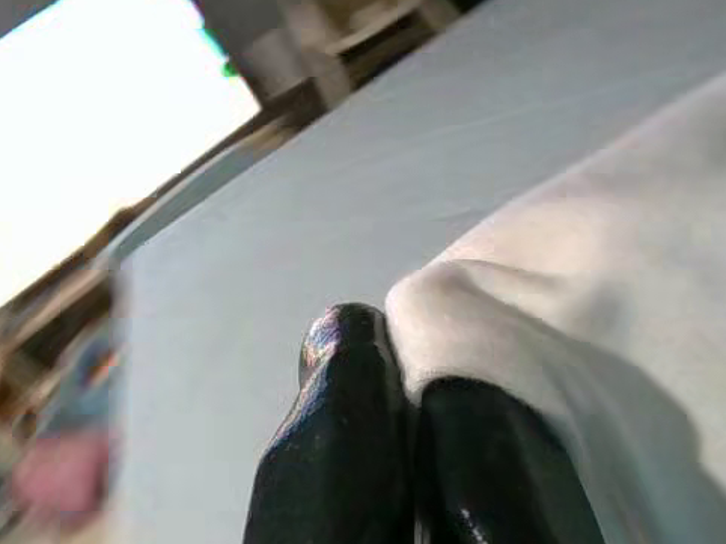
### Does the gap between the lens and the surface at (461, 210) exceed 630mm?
No

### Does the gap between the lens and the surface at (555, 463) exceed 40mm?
Yes

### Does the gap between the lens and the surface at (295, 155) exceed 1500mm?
No

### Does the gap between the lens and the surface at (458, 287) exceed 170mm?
No

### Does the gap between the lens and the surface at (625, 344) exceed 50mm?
Yes

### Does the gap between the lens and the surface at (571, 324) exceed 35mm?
Yes

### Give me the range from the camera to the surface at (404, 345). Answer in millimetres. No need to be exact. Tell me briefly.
Looking through the camera, the surface at (404, 345) is about 76mm away.

